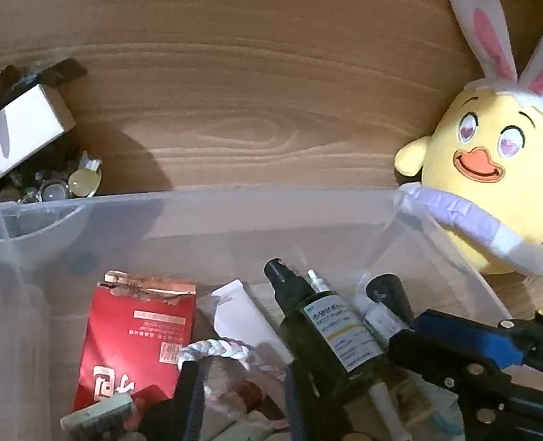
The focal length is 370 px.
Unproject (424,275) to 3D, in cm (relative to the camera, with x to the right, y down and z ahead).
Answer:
(10.3, 3.4, 23.1)

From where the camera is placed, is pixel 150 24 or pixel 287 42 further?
pixel 287 42

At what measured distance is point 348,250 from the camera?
0.263 meters

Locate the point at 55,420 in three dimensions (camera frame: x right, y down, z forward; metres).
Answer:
(-0.109, 0.097, 0.141)

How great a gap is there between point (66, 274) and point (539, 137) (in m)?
0.355

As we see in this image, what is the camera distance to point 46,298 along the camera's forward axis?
0.188 metres

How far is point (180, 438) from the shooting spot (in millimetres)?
71

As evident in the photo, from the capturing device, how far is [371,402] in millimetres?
175

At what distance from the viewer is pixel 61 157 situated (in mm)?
214

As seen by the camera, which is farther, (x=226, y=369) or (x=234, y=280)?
(x=234, y=280)

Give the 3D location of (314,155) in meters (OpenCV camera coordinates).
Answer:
(0.040, -0.062, 0.344)

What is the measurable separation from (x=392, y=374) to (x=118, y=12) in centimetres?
28.4

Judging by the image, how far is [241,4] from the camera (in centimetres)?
23.7

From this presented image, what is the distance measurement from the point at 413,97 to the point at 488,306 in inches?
9.06

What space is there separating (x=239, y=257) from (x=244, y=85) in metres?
0.140

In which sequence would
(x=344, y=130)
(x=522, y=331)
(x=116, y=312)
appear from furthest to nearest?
(x=344, y=130) > (x=116, y=312) > (x=522, y=331)

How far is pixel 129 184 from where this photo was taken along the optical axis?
11.46 inches

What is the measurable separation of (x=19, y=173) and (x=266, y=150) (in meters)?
0.203

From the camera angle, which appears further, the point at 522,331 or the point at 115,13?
the point at 115,13

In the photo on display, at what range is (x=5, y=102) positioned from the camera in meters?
0.159

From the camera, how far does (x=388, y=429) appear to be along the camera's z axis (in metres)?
0.166

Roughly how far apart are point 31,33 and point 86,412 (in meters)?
0.239

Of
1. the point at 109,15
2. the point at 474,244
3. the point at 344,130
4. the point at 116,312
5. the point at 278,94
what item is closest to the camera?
the point at 116,312
